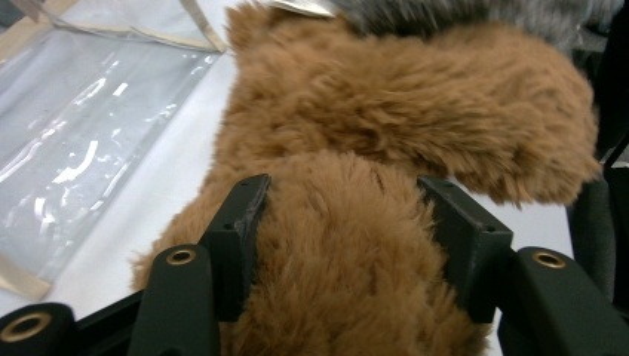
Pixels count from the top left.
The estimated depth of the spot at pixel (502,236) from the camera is 71 mm.
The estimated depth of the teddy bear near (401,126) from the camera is 119 mm.
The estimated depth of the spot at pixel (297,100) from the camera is 140 mm.
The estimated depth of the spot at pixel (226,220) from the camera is 77 mm.
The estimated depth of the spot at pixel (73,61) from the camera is 314 mm.
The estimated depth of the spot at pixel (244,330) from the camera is 75 mm.
